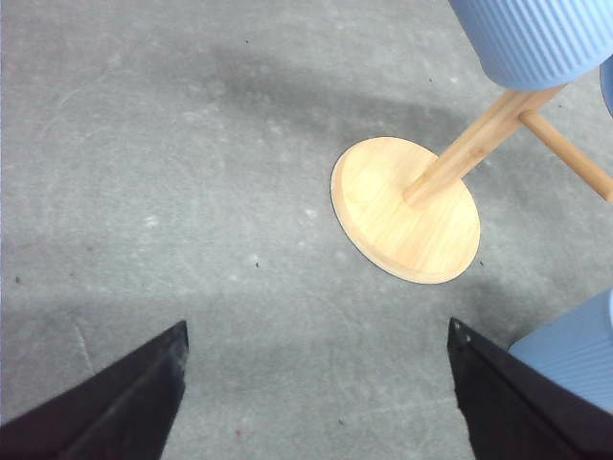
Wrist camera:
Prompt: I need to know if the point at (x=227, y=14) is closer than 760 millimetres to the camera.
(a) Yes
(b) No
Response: (a) Yes

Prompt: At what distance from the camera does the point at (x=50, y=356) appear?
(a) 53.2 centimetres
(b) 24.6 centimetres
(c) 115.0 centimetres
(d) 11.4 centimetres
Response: (b) 24.6 centimetres

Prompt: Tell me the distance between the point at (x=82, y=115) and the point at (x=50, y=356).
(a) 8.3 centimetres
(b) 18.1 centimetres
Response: (b) 18.1 centimetres

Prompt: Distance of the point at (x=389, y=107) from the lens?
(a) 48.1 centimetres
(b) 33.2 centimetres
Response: (a) 48.1 centimetres

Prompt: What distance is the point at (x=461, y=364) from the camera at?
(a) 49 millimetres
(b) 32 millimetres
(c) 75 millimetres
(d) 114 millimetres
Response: (d) 114 millimetres

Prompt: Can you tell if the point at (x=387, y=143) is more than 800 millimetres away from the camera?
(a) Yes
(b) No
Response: (b) No

